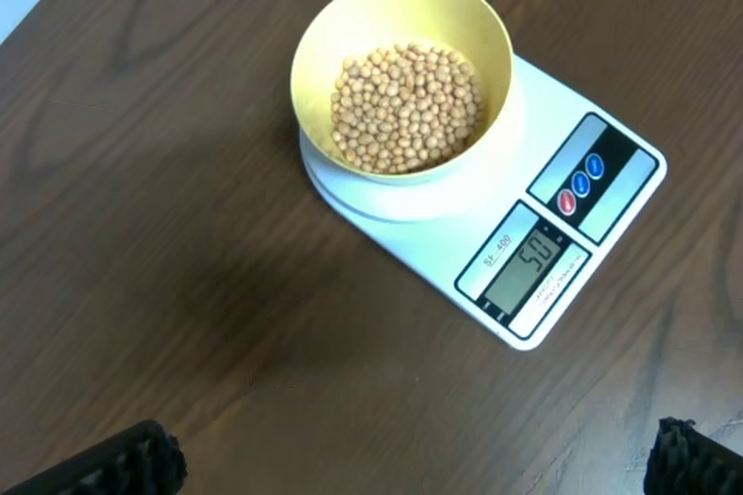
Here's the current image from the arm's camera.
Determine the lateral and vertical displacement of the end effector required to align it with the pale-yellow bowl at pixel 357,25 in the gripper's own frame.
Left by 0.03 m / up by 0.08 m.
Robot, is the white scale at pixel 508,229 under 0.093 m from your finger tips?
Nope.
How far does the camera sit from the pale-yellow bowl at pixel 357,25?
Approx. 0.29 m.
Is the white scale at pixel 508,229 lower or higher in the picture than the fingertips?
Higher.
